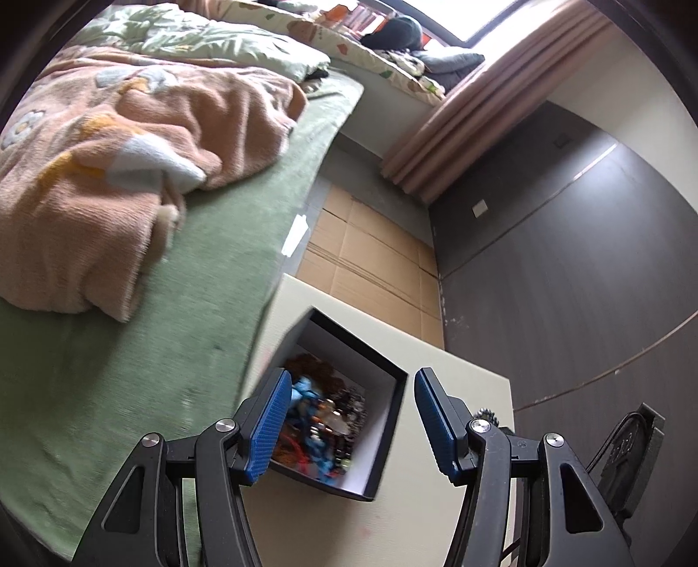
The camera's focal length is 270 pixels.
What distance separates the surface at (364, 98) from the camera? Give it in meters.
Close to 1.208 meters.

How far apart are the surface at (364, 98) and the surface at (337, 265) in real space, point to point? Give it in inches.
It's about 41.9 inches.

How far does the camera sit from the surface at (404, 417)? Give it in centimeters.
Estimated at 27.5 centimeters.

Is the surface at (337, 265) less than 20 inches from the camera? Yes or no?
No

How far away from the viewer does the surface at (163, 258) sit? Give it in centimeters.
It's 20.2 centimeters away.

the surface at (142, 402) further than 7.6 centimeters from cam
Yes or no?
Yes

